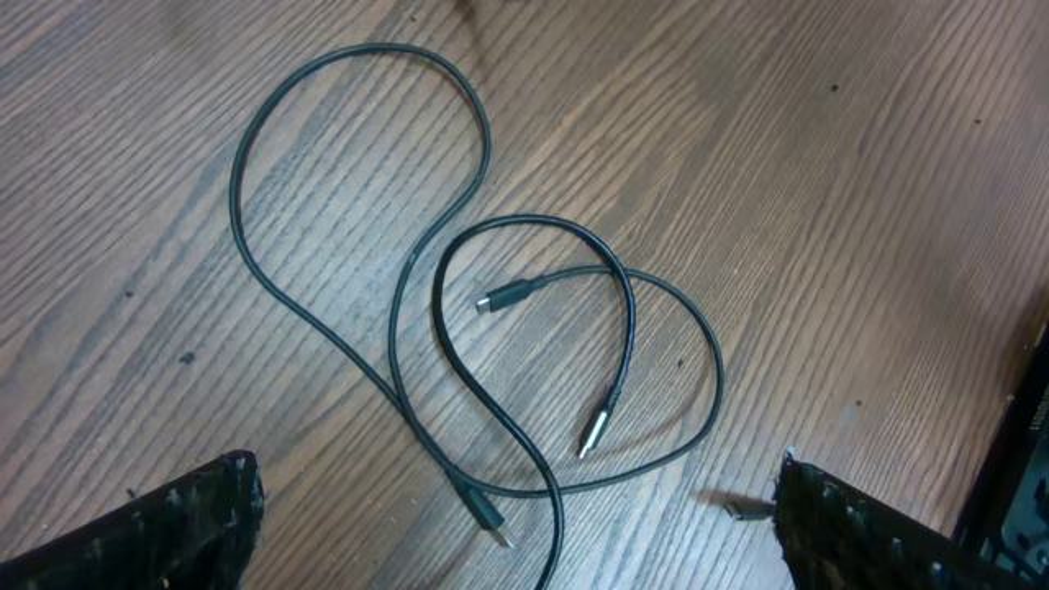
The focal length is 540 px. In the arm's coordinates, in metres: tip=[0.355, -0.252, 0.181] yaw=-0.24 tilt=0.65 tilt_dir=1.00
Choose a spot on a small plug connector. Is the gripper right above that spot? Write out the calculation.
Small plug connector: at (512, 294)
Spot straight below the gripper: (436, 414)
Offset right in the picture ≈ 0.038 m
Offset up in the picture ≈ 0.063 m
Picture right, in the arm's axes = (cos(yaw), sin(yaw)) = (cos(-0.24), sin(-0.24)) = (0.971, -0.238)
Picture up, in the arm's axes = (-sin(yaw), cos(yaw)) = (0.238, 0.971)
Move = offset right * picture right + offset up * picture up = 0.038 * (0.971, -0.238) + 0.063 * (0.238, 0.971) = (0.052, 0.052) m
New position = tip + move = (0.355, -0.252) + (0.052, 0.052) = (0.407, -0.200) m
Length of the move = sqrt(0.052^2 + 0.052^2) = 0.074 m
Lined up (within 0.02 m)? 0.074 >= 0.02, so no
